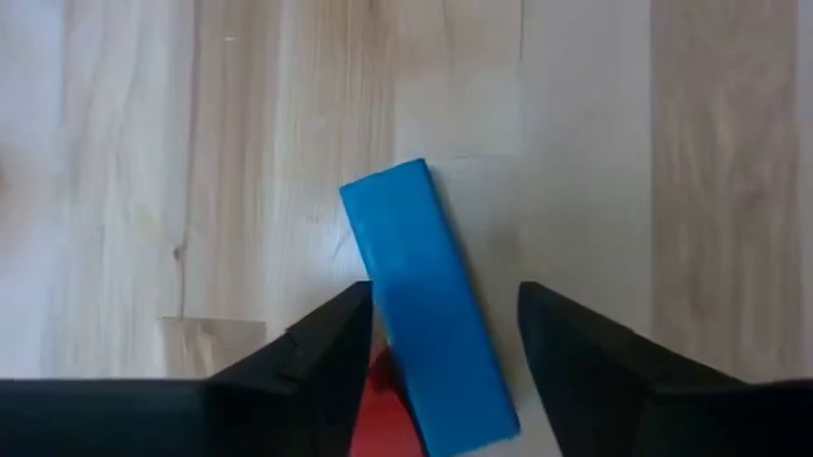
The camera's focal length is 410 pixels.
With respect to the fingers, the red block at pixel (379, 404) is located on the left.
The off-center distance of the blue block at pixel (426, 330) from the gripper centerline is 0.005 m to the left.
Along the camera's viewing axis, the red block at pixel (379, 404) is 0.129 m out.
Ignoring sideways offset, the blue block at pixel (426, 330) is ahead of the fingertips along the gripper's axis by 0.009 m.
